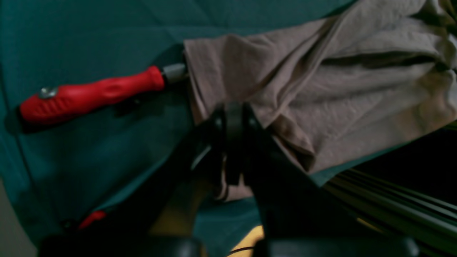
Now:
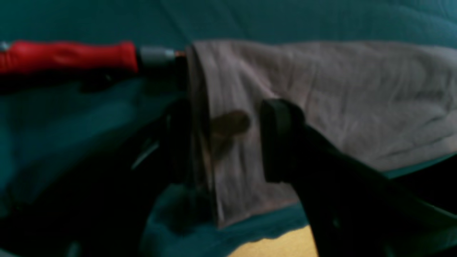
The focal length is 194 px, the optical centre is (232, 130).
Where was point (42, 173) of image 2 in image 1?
[87, 191]
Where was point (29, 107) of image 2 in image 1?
[73, 137]
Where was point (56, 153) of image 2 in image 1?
[98, 173]
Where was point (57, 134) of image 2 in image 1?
[98, 157]
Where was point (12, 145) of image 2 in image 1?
[60, 170]
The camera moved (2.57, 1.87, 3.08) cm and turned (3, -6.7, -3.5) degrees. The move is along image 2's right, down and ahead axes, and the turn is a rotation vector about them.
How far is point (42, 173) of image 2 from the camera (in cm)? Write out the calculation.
Match in image 1: (87, 191)
Lens distortion: small
Without the rotation = (87, 191) rotated by (-3, 6.7, 3.5) degrees = (114, 189)
Shift in x = 114 - 42 = 72 px
Pixels from centre = 114 - 232 = -118 px
Depth = (focal length * move right - pixels from centre * move ahead) / shift = (194 * 2.57 - (-118) * 3.08) / 72 = (498.58 - (-363.44)) / 72 = 862.02 / 72 = 12.0 cm
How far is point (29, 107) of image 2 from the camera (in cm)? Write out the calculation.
Match in image 1: (73, 137)
Lens distortion: small
Without the rotation = (73, 137) rotated by (-3, 6.7, 3.5) degrees = (107, 138)
Shift in x = 107 - 29 = 78 px
Pixels from centre = 107 - 232 = -125 px
Depth = (focal length * move right - pixels from centre * move ahead) / shift = (194 * 2.57 - (-125) * 3.08) / 78 = (498.58 - (-385)) / 78 = 883.58 / 78 = 11.3 cm
